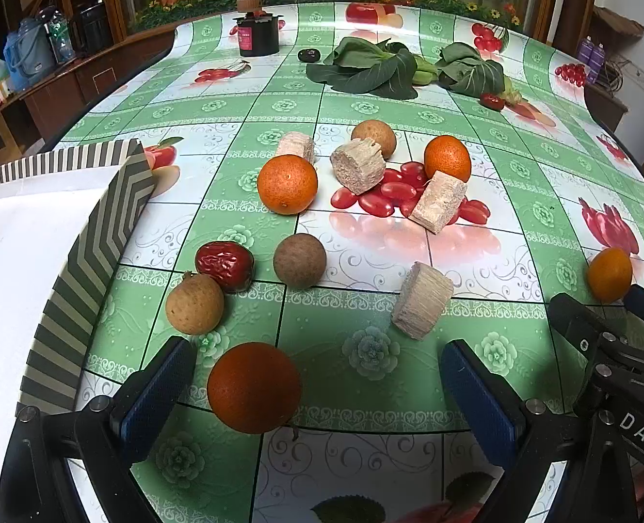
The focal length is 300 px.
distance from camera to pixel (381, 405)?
Close to 10.2 cm.
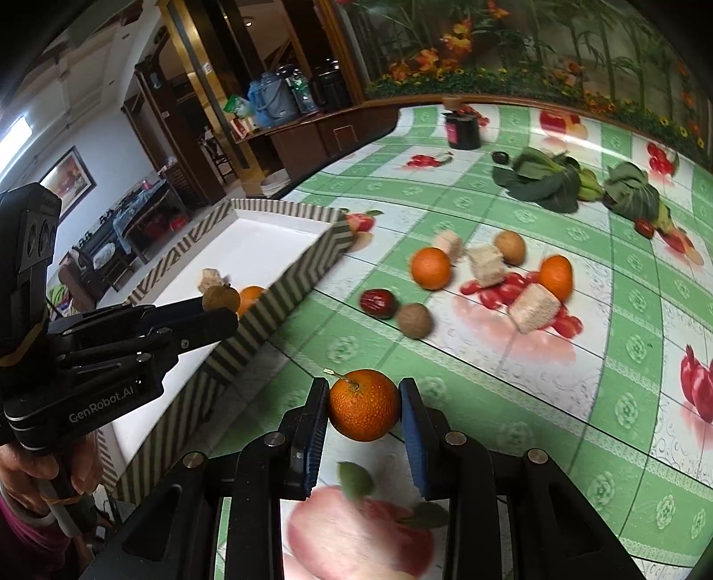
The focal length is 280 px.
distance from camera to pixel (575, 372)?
Close to 12.8 cm.
